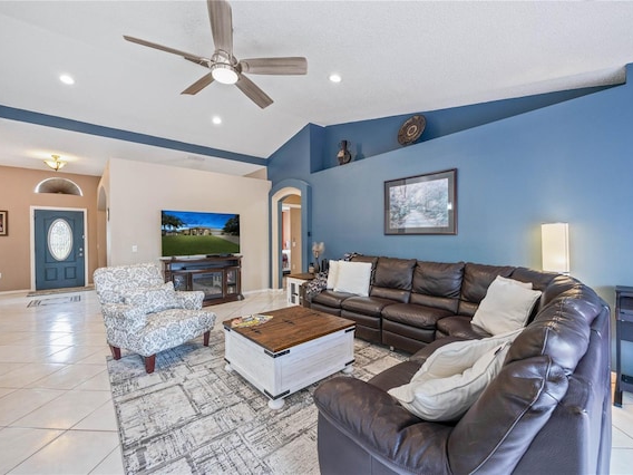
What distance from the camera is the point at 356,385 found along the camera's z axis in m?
1.24

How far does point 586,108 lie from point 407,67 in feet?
5.84

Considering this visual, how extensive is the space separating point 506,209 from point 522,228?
0.27 meters

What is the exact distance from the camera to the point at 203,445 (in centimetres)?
174

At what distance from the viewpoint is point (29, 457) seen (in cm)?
170

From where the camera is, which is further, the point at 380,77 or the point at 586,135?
the point at 380,77

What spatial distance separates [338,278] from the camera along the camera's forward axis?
3.90m

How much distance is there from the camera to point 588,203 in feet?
8.23

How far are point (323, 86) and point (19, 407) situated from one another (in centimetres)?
450

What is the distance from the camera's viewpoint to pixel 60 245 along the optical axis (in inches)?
278

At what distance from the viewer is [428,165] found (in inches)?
147

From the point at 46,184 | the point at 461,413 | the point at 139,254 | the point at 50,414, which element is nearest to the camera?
the point at 461,413

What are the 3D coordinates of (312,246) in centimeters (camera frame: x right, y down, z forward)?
(-6, 20, 558)

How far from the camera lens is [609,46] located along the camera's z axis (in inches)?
85.0

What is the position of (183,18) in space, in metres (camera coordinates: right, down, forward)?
(-1.34, -2.22, 2.83)

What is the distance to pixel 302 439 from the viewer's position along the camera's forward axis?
1758 mm

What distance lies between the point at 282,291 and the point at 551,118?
18.4 ft

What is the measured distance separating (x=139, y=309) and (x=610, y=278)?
14.6 ft

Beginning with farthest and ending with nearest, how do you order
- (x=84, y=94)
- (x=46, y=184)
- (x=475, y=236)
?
(x=46, y=184), (x=84, y=94), (x=475, y=236)

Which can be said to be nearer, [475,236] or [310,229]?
[475,236]

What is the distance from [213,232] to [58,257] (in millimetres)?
4497

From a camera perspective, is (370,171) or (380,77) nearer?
(380,77)

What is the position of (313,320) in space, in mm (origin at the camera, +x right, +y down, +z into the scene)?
(-18, 814, 2668)
